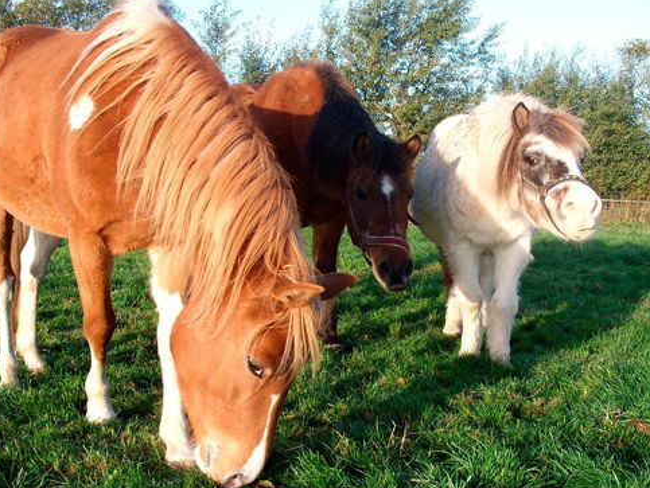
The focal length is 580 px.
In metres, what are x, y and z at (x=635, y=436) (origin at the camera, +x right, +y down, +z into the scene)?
(1.72, 1.06, 3.09)

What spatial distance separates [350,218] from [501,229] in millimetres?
1385

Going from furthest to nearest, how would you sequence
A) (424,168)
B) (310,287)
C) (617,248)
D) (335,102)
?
(617,248) > (424,168) > (335,102) > (310,287)

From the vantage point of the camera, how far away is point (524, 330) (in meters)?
5.92

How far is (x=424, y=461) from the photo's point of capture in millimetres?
2747

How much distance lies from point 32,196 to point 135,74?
4.62 ft

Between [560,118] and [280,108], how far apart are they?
8.07 ft

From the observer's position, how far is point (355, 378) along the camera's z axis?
421 cm

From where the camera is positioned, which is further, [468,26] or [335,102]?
[468,26]

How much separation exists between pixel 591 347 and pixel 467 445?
274 centimetres

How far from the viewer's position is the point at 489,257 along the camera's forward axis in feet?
18.5

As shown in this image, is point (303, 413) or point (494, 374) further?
point (494, 374)

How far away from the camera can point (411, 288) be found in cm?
756

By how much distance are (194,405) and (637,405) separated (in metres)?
2.63

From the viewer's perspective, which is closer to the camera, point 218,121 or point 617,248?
point 218,121

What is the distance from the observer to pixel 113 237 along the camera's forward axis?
3.20 meters

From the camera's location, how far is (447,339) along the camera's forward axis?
550cm

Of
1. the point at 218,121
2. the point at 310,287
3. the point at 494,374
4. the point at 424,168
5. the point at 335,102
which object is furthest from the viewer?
the point at 424,168

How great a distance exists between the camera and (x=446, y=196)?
539cm

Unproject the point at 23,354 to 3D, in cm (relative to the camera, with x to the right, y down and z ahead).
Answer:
(-229, 84, 449)

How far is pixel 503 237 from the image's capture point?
5048 millimetres

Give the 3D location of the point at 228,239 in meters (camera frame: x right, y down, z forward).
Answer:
(-0.41, -0.02, 2.46)

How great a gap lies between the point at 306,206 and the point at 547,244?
28.0ft
